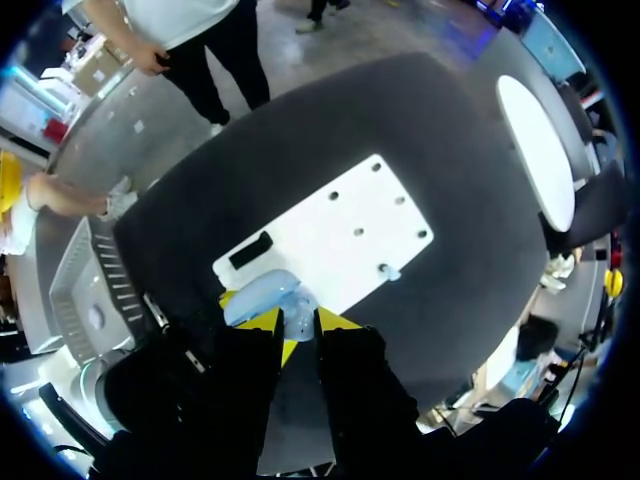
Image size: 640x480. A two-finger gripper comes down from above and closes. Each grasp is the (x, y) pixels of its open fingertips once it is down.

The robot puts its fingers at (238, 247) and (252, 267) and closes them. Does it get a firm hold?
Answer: No

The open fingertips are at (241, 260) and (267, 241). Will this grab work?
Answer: No

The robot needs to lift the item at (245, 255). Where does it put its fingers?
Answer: [[230, 269], [279, 231]]

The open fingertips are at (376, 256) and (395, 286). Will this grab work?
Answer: Yes

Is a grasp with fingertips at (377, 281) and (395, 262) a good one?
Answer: Yes

